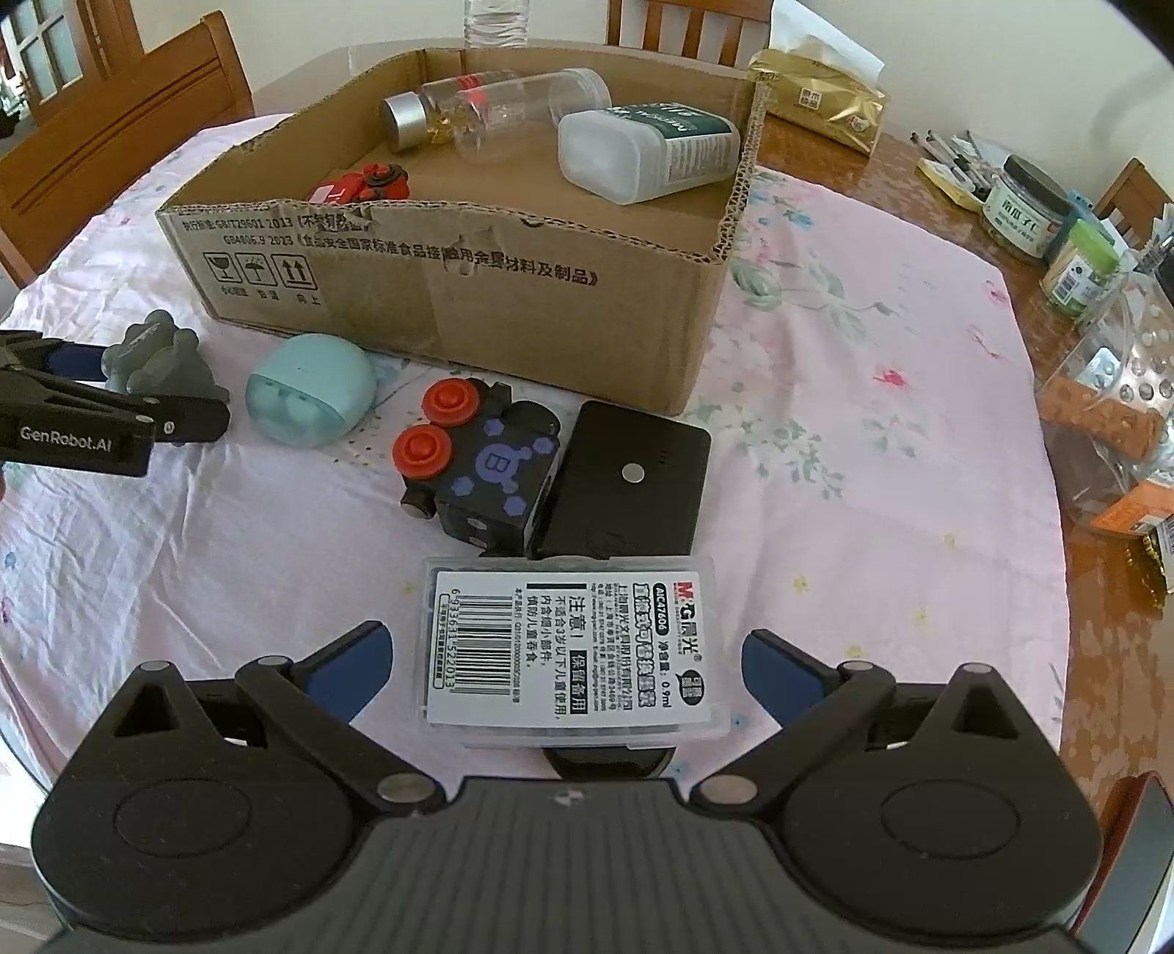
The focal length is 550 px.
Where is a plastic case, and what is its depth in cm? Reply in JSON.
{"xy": [560, 650], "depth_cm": 14.5}
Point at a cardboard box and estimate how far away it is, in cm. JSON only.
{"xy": [507, 269], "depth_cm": 16.1}
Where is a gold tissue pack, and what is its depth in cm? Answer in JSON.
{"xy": [817, 97], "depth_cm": 34.2}
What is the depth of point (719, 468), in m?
0.199
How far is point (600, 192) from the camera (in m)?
0.254
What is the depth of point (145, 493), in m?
0.188
